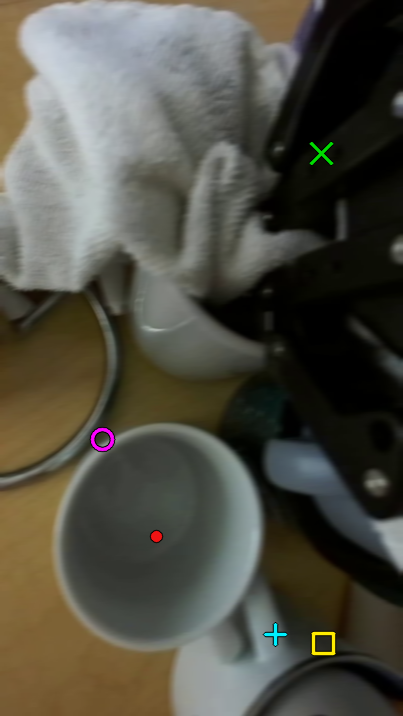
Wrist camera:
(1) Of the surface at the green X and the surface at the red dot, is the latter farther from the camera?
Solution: Yes
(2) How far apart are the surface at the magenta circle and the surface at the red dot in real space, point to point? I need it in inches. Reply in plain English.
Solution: Close to 2.3 in.
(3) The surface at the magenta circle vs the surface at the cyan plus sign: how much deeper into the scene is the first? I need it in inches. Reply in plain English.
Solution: About 2.4 in further away.
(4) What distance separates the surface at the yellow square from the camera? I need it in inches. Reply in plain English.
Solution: 6.5 in, roughly.
